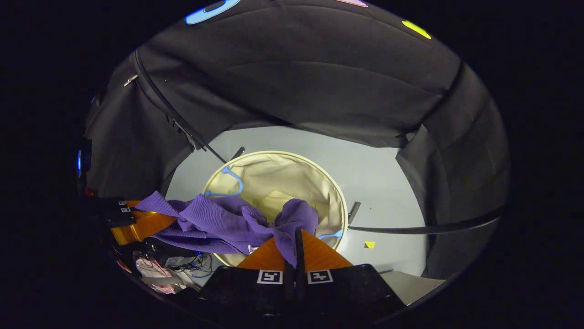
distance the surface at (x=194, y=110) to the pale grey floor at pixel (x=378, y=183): 1.201m
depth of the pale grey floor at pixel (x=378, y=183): 0.731m
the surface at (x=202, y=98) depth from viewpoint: 0.627m
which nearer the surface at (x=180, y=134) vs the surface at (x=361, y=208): The surface at (x=361, y=208)
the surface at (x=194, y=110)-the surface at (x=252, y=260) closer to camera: The surface at (x=252, y=260)
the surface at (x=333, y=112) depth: 0.704m
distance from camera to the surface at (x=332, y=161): 0.797m
